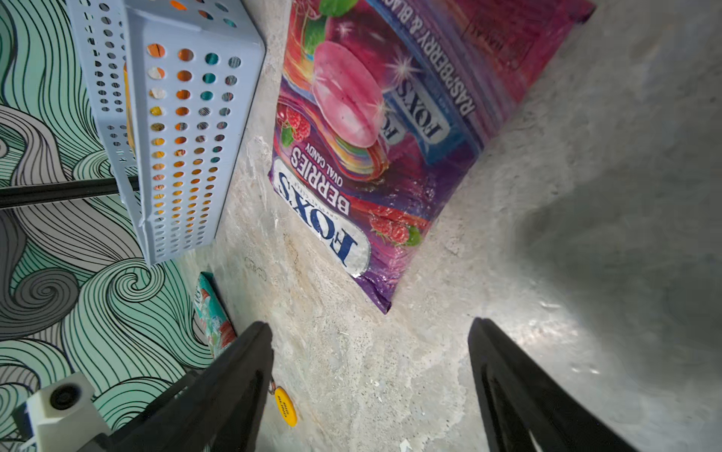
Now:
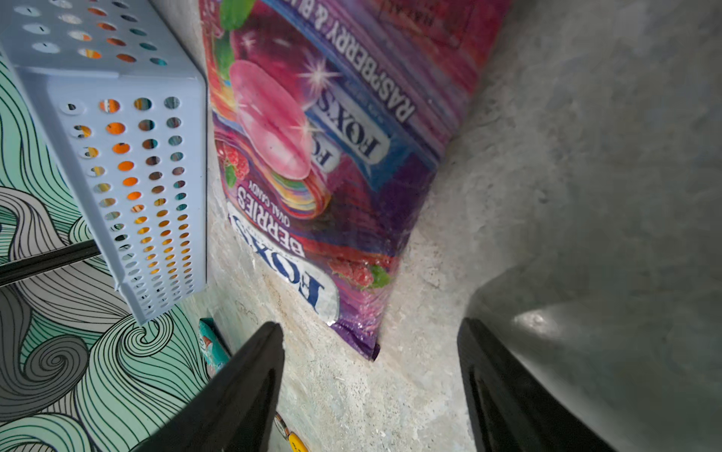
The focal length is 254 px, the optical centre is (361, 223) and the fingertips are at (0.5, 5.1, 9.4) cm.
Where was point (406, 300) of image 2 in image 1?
[425, 264]
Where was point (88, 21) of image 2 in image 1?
out of view
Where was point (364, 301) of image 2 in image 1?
[395, 256]
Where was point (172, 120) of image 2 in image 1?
[230, 78]
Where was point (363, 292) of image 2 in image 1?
[396, 248]
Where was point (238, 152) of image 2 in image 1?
[302, 117]
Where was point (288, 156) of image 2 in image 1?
[358, 127]
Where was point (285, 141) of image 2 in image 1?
[358, 114]
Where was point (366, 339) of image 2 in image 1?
[385, 291]
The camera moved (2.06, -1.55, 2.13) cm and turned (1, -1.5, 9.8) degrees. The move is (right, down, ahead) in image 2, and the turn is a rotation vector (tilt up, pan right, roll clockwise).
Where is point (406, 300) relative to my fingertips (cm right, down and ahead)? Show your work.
Match in image 1: (425, 264)
Lens distortion: small
Without the rotation = (425, 264) rotated by (-1, 1.5, -9.8) degrees = (439, 257)
Parallax in y = 257 - 300 = -43 px
Pixels from centre = 257 - 223 = 34 px
Depth = (focal length * move down - pixels from centre * move ahead) / parallax = (254 * (-1.55) - 34 * 2.13) / (-43) = (-393.7 - 72.42) / (-43) = -466.12 / (-43) = 10.8 cm
Right of the camera ~ 1.9 cm
Down from the camera ~ 3.0 cm
Offset = (right, down, depth) - fingertips = (1.9, 3.0, 10.8) - (0.5, 5.1, 9.4) = (1.4, -2.1, 1.4) cm
Between the fingers? no
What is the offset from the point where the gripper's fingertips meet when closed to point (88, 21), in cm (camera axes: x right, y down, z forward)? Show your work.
Match in image 1: out of view, so can't triangulate
Depth by eye ~ 15.6 cm
Right of the camera ~ -16.9 cm
Down from the camera ~ -11.6 cm
Offset = (right, down, depth) - fingertips = (-16.9, -11.6, 15.6) - (0.5, 5.1, 9.4) = (-17.4, -16.7, 6.2) cm
Between the fingers? no
